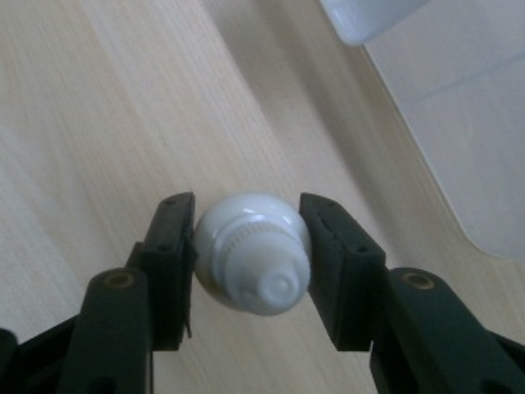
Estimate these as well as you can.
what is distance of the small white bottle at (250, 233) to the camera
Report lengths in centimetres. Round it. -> About 8cm
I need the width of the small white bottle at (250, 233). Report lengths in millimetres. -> About 26mm
